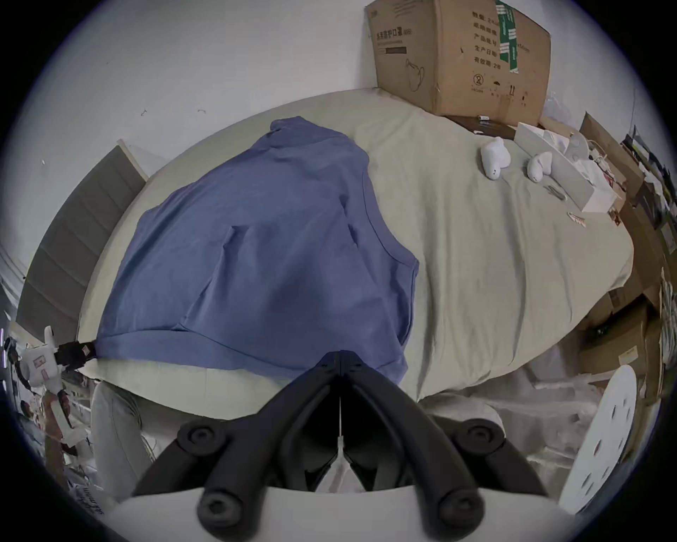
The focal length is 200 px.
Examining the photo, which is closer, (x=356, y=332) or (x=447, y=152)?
(x=356, y=332)

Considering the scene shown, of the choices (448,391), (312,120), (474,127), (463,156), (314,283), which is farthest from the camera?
(312,120)

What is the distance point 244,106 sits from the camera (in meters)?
0.72

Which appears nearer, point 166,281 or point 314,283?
point 314,283

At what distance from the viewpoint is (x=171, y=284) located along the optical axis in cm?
23.2

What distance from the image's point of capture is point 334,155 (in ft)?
1.00

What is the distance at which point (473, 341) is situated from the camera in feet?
0.47

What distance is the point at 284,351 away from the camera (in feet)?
0.55

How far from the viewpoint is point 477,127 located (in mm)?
365

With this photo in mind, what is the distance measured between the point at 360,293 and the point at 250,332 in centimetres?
11.5

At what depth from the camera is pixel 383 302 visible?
0.18 meters

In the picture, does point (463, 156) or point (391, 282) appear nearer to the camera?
point (391, 282)

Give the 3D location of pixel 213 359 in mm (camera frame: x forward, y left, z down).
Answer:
(172, 131, 93)

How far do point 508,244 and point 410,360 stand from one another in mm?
185

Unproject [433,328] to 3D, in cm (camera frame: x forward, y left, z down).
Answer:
(15.7, -8.3, 4.9)

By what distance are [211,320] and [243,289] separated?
0.05 m

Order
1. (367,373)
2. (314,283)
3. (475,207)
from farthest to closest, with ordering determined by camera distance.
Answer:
(475,207) → (314,283) → (367,373)

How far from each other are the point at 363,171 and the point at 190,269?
0.29 m

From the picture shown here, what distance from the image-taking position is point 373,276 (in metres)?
0.19

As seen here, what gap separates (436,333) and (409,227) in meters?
0.12

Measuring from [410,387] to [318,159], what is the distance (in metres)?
0.34

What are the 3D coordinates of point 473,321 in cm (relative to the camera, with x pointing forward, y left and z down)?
(15.3, -12.3, 4.6)

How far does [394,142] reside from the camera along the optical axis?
331 millimetres
